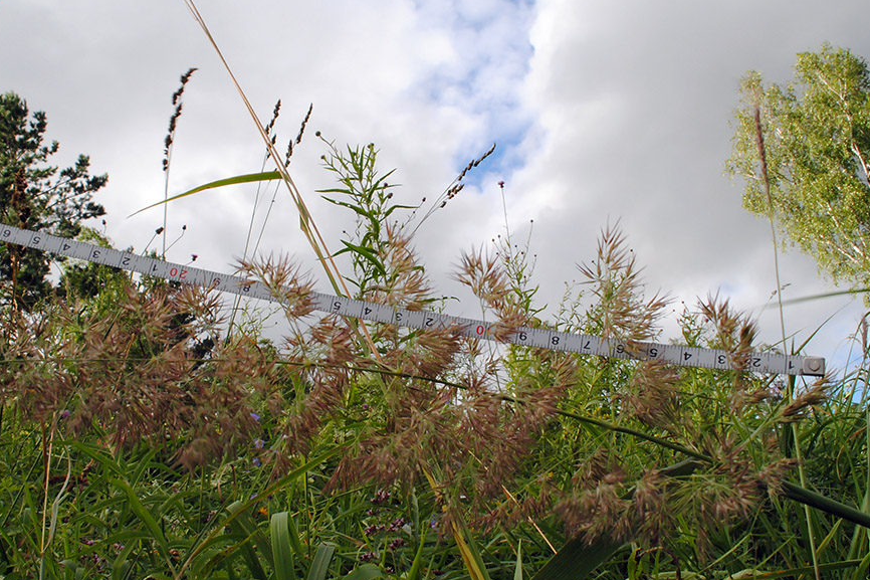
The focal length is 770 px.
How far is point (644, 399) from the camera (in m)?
0.349
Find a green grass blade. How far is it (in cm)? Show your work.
Position in the image: (217, 185)
Edge pixels: (128, 215), (275, 171)
Size in pixels = sqrt((275 - 128)^2 + (215 - 171)^2) = 153 px
Actual size ≈ 9.6 cm
Depth = focal length * actual size / size in pixels = 770 * 9.6 / 153 = 48.3 cm
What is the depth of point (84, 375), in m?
0.377
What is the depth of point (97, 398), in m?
0.366
